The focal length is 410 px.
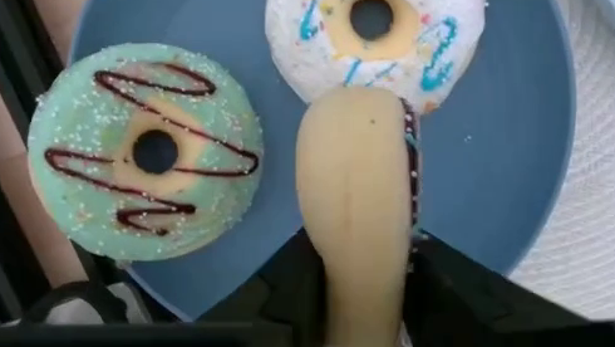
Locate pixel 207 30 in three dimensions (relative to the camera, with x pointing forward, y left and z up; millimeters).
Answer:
(168, 41, 59)

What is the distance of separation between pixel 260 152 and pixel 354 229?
9.4 cm

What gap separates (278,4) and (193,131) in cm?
5.9

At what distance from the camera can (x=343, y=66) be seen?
0.513 ft

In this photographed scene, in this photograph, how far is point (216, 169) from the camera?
15.2 centimetres

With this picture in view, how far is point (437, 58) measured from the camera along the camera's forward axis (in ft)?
0.51

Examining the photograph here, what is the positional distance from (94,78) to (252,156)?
0.202 feet

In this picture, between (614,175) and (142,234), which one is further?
(614,175)

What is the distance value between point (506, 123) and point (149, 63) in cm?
14.7

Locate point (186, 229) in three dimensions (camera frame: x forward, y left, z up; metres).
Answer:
(0.156, 0.046, -0.021)

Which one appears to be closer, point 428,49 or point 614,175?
point 428,49

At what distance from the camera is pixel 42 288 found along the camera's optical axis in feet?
0.69

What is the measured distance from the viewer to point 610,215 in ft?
0.62

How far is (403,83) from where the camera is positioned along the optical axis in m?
0.16

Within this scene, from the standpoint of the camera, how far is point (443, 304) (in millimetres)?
72

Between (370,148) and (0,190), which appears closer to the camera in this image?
(370,148)

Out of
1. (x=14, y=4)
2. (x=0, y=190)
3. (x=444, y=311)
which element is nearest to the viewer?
(x=444, y=311)

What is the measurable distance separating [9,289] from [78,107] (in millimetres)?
119

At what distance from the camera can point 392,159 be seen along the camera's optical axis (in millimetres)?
76

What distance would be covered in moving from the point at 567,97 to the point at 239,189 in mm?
136

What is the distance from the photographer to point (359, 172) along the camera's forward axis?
0.247 ft

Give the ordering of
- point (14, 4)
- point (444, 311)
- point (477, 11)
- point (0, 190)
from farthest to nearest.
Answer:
point (0, 190) > point (14, 4) > point (477, 11) > point (444, 311)

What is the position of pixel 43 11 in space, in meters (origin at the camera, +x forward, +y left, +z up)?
(0.189, 0.123, 0.075)
